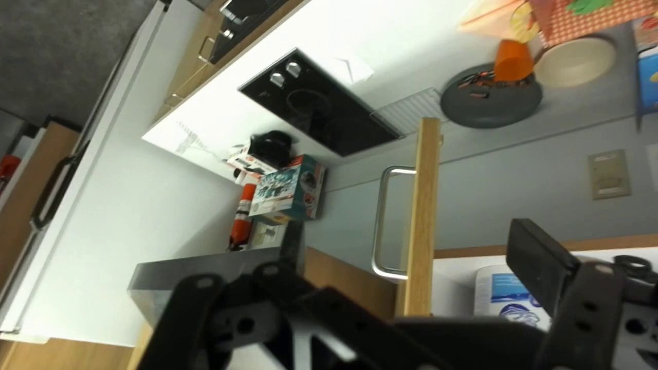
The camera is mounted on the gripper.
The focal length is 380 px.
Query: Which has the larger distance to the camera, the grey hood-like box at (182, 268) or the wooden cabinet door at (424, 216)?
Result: the grey hood-like box
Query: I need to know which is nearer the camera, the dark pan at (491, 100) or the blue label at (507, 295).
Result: the blue label
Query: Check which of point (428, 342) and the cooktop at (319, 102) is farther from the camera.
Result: the cooktop at (319, 102)
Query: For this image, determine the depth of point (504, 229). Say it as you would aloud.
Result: one hundred centimetres
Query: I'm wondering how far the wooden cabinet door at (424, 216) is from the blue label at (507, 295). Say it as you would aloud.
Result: forty-two centimetres
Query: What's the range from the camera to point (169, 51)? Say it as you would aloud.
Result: two hundred centimetres
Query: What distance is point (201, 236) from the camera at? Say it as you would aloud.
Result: one hundred ninety-four centimetres
